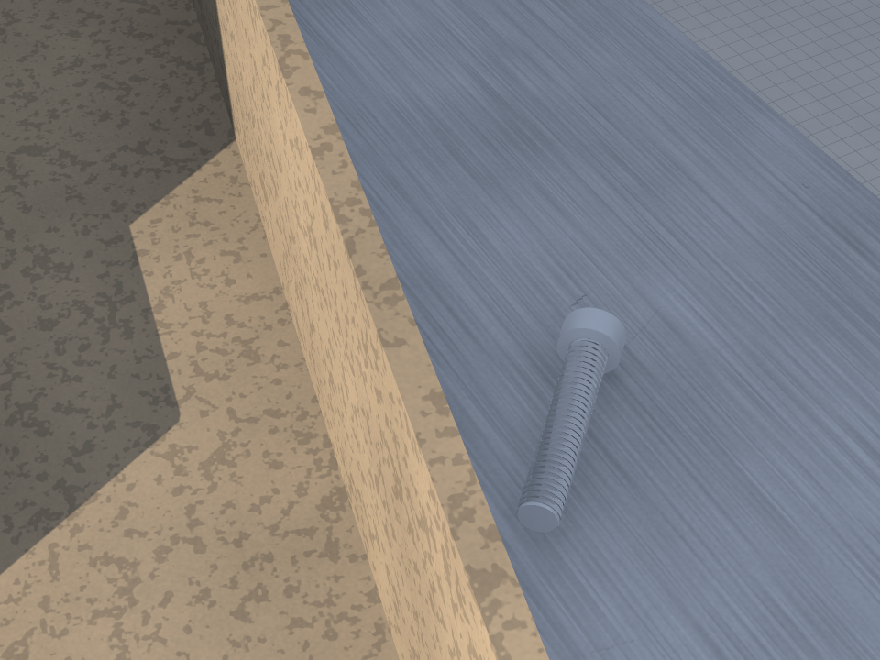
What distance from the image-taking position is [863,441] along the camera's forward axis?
27.5 centimetres

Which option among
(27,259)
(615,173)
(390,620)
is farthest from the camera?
(615,173)

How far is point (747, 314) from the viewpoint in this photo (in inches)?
11.73

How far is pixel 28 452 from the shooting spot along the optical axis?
0.887 feet

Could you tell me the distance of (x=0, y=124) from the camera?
339 millimetres

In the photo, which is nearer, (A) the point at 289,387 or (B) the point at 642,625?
(B) the point at 642,625

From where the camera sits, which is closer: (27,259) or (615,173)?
(27,259)

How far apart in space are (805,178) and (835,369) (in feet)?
0.190

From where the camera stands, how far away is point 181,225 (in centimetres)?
31.4

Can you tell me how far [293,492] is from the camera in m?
0.263

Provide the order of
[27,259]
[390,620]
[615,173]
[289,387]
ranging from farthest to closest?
[615,173] > [27,259] > [289,387] > [390,620]

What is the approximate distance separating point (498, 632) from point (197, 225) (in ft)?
0.571

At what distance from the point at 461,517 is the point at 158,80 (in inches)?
8.24

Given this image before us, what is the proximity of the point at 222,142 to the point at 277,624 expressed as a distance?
0.129m

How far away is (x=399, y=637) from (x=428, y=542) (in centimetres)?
5.4

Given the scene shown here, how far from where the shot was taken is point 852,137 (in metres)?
1.551

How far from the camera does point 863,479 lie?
26.8 cm

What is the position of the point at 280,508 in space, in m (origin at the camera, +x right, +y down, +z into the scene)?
(-0.028, 0.031, 0.261)

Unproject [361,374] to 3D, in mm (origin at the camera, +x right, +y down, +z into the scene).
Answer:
(-11, 6, 213)

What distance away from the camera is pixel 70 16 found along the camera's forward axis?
1.210 ft

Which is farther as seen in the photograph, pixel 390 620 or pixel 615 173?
pixel 615 173

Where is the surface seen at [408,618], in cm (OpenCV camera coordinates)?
(-0.5, 4.2, 21.8)

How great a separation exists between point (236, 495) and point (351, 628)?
0.115 ft
